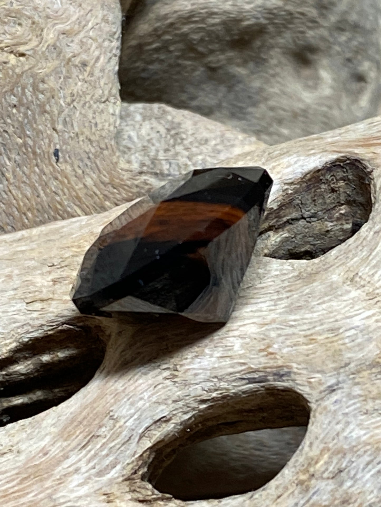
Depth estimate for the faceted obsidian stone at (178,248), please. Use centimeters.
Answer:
The depth is 8.4 cm.
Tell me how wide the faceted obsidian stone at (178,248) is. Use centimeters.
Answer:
Probably around 1.3 cm.
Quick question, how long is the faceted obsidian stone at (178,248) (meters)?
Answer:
Best guess, 0.020 m.
